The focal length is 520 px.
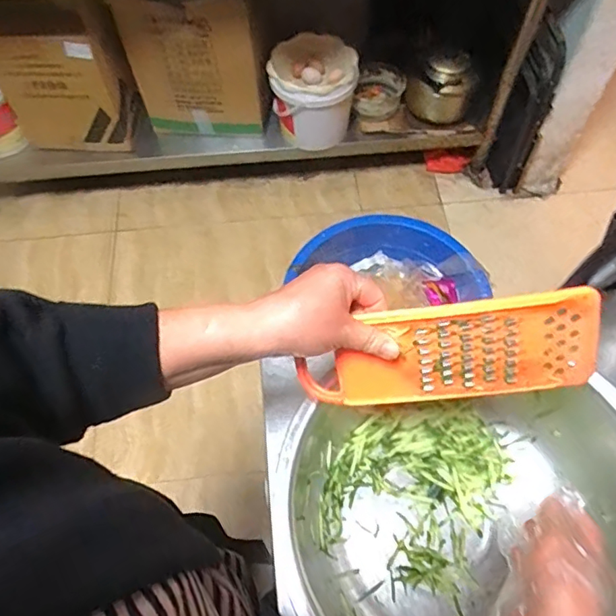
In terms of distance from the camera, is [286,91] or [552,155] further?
[552,155]

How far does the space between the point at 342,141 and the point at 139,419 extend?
0.992m

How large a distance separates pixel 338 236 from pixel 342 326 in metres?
0.835

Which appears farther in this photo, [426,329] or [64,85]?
[64,85]

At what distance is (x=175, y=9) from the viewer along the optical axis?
1.252m

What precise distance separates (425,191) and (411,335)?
146.6cm

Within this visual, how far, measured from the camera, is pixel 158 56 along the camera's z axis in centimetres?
139.6

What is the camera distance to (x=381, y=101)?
165.0cm

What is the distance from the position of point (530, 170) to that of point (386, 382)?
152.1 cm

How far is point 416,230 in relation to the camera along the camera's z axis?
3.808ft

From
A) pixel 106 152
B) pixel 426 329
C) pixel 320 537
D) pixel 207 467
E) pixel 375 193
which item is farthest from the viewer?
pixel 375 193

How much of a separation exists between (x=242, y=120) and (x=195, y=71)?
20.2cm

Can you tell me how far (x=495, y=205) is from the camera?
5.804 feet

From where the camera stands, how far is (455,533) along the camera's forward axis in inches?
20.91

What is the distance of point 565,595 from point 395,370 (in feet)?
0.617

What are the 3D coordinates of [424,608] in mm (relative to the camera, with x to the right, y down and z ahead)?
(112, 288, 501)

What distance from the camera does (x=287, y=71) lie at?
4.927 ft

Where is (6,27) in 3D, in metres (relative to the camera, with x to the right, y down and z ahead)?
(-0.730, -0.679, 1.266)

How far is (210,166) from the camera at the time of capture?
1.709 metres

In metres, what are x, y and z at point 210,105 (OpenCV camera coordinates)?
(-0.291, -0.604, 1.562)

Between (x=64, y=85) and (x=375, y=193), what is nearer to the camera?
(x=64, y=85)

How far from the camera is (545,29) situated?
1319 millimetres

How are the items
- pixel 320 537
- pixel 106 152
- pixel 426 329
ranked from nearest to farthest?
1. pixel 426 329
2. pixel 320 537
3. pixel 106 152
